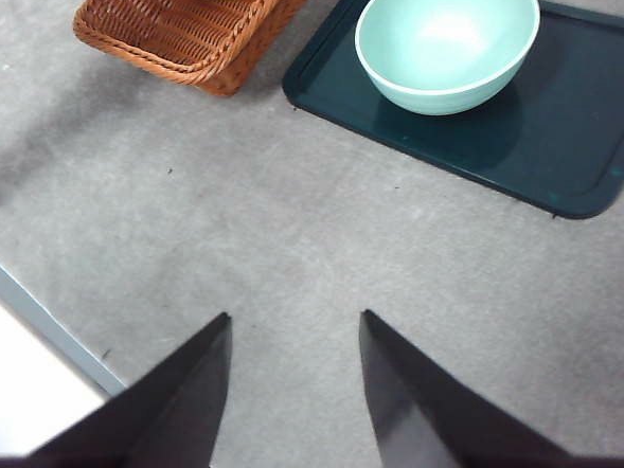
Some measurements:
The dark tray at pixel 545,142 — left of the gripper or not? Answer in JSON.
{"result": false}
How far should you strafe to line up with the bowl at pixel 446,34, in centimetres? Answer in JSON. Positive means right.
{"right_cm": 12.1}
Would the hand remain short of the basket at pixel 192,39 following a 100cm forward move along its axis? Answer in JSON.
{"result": false}
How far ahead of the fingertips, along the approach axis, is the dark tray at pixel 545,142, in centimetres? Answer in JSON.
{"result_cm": 22.1}
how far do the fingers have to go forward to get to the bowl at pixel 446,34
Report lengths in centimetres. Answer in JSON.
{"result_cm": 30.0}
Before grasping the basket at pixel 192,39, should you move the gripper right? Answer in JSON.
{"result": false}
